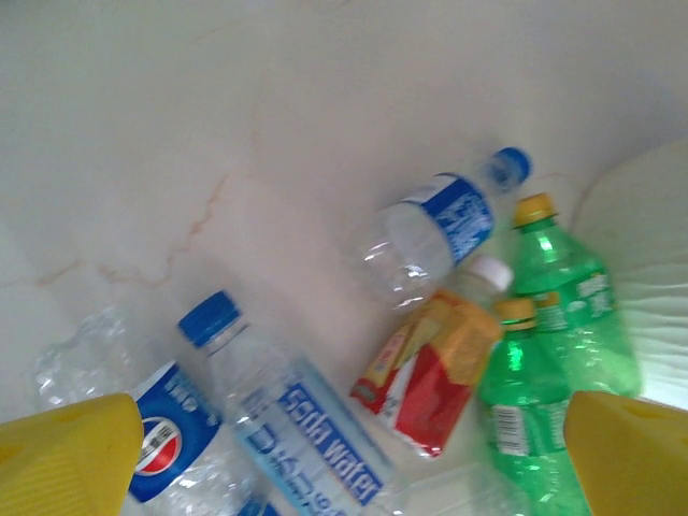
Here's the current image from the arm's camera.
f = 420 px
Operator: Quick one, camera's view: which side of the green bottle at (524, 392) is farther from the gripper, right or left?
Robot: Right
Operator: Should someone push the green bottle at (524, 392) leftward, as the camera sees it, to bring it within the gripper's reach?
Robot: Yes
